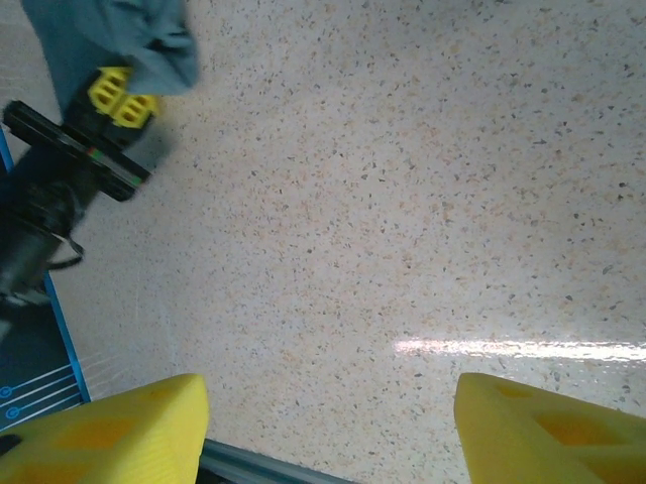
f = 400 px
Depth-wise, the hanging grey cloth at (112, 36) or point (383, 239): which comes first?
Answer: point (383, 239)
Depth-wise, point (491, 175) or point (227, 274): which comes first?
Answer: point (491, 175)
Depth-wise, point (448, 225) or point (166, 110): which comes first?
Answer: point (448, 225)
